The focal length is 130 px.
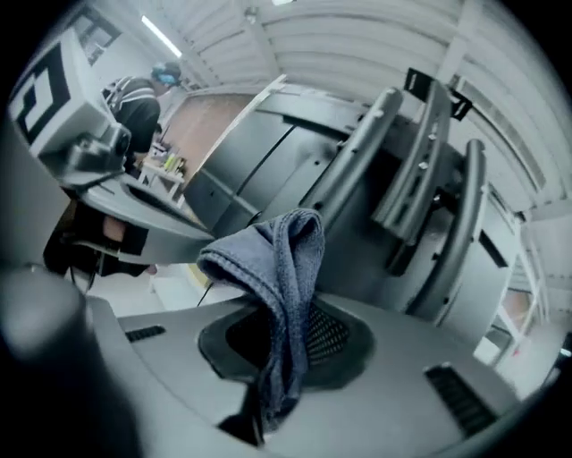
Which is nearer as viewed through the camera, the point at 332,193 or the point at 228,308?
the point at 228,308

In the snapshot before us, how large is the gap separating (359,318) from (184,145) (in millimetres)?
3312

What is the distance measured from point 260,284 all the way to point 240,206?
0.290 meters

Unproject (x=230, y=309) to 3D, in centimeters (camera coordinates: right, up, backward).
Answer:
(-3.5, -5.0, -6.8)

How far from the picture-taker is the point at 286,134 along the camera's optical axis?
1.146 ft

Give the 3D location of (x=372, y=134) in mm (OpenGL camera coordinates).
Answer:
(118, 129, -153)

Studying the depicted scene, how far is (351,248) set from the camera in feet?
0.709

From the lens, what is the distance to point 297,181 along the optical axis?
27.8cm

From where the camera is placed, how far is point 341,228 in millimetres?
227

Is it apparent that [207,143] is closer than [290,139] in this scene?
No

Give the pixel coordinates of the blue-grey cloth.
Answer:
[279,255]

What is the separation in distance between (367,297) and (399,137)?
29.6 centimetres

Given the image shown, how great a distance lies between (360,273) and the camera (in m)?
0.202

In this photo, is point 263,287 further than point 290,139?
No

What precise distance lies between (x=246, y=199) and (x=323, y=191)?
0.236 meters

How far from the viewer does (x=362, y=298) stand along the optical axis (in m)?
0.193

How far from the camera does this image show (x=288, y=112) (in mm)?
361

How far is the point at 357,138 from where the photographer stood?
0.157 m
